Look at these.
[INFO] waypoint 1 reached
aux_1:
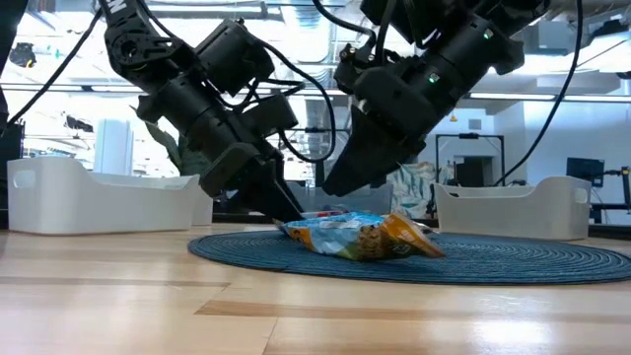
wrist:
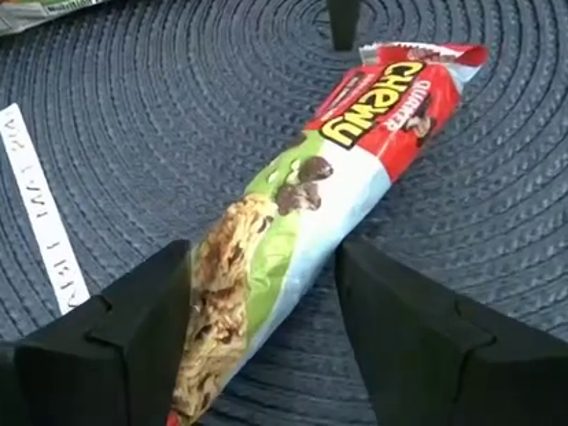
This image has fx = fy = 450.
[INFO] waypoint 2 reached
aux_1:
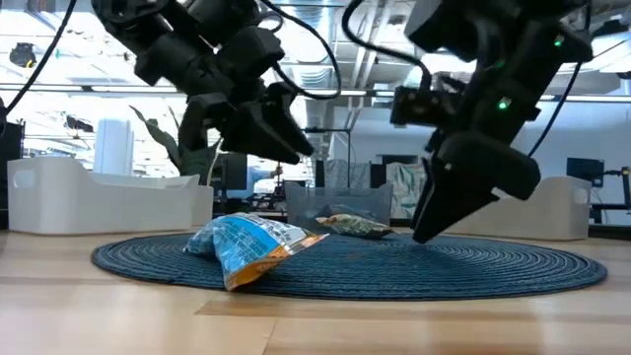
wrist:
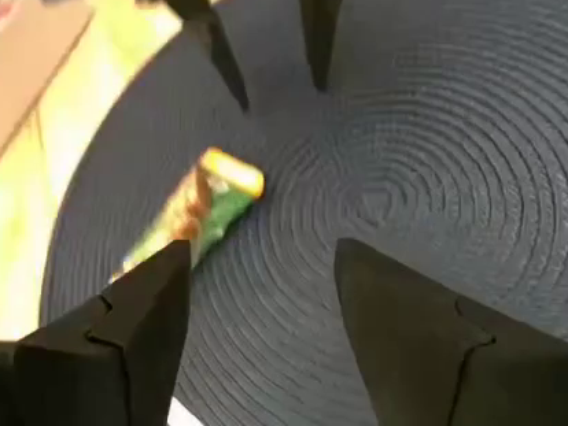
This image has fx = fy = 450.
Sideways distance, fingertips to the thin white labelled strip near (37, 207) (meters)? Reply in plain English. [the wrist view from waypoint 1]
The TCP must translate sideways to align with the thin white labelled strip near (37, 207), by 0.073 m left.
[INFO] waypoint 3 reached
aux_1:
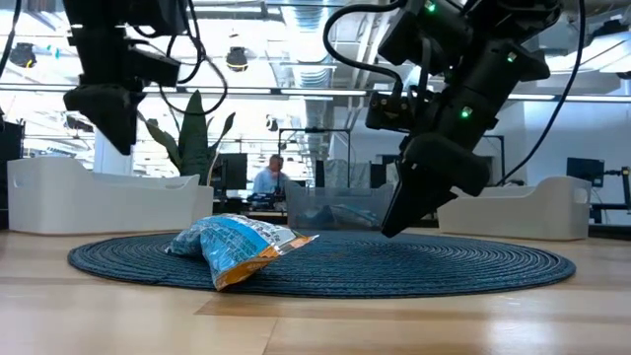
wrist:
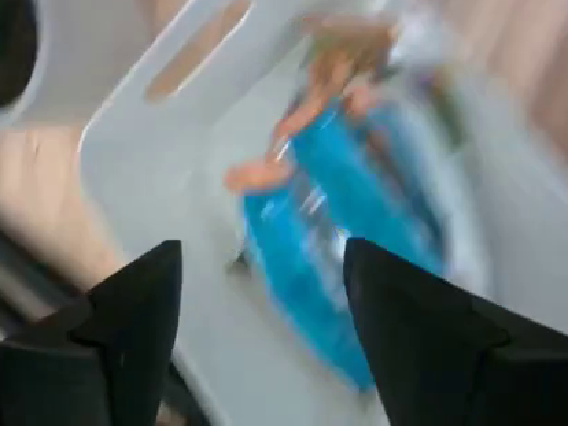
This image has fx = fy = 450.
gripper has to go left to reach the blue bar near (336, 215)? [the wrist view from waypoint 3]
no
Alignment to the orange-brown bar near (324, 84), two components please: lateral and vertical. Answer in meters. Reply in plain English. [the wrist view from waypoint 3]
Aligning the claw with the orange-brown bar near (324, 84) in the tool frame takes 0.030 m right and 0.032 m up.
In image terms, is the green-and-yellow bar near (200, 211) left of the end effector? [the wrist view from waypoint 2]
yes
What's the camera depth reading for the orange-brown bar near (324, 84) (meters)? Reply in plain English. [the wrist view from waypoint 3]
The depth of the orange-brown bar near (324, 84) is 0.181 m.
